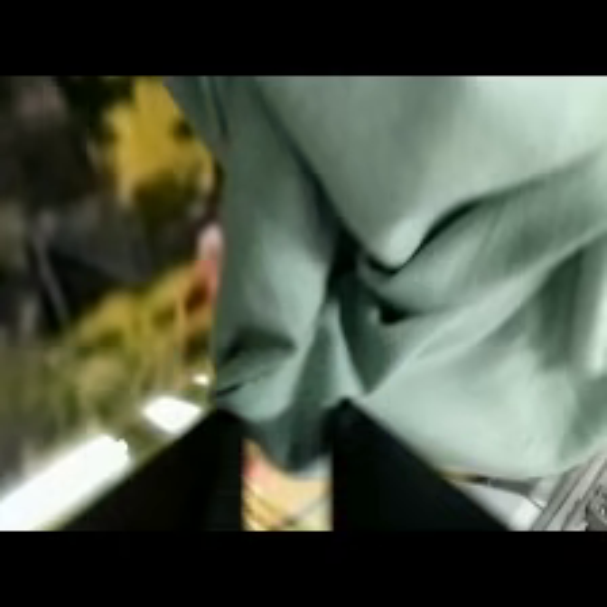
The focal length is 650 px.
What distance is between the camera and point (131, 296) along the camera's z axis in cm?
13.8

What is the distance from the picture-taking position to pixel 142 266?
0.451ft

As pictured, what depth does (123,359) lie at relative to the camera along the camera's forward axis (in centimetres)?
14.2

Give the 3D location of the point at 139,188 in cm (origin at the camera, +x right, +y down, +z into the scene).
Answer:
(-2.9, -2.5, 13.0)

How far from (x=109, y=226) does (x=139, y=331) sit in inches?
1.02

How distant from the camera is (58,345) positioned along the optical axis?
13.0cm

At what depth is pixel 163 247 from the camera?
0.140m

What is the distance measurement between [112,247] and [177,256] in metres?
0.017

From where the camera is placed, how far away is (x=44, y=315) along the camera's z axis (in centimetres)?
12.5

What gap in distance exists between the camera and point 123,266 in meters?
0.134

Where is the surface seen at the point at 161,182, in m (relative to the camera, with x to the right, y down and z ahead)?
(-0.025, -0.027, 0.133)

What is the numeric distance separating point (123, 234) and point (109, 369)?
30 mm

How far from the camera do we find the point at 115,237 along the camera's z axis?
0.130 meters

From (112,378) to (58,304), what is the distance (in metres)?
0.023

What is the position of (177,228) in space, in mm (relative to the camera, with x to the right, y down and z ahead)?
(-23, -18, 140)

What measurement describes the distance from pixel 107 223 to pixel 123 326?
2.4 cm

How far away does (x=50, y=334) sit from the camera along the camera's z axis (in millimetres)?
127
